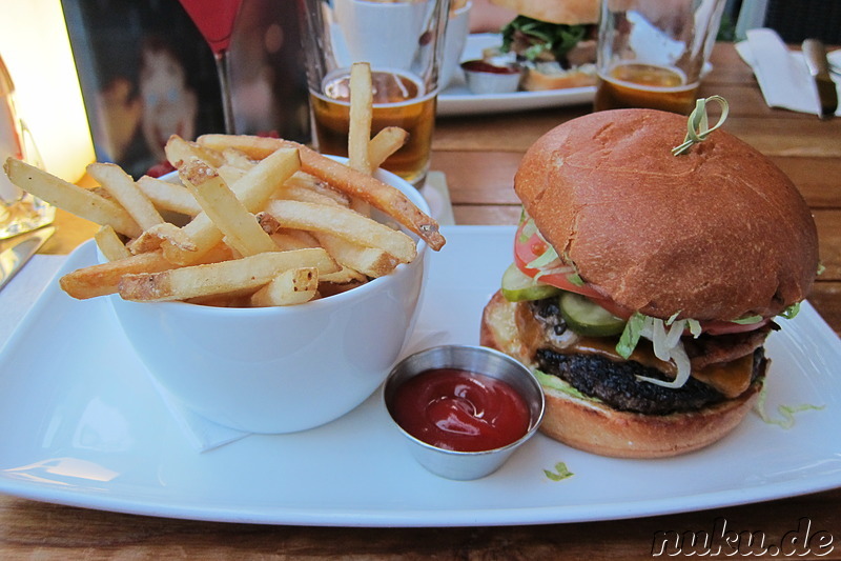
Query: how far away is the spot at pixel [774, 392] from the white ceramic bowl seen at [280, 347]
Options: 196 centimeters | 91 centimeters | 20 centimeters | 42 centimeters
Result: 20 centimeters
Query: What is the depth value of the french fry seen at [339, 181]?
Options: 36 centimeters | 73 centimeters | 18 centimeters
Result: 36 centimeters
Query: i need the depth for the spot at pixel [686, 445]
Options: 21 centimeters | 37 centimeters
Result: 37 centimeters
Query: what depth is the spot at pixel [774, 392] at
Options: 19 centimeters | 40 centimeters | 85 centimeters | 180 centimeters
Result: 40 centimeters
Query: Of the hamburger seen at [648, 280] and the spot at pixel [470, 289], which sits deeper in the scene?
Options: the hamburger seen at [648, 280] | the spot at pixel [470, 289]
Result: the spot at pixel [470, 289]
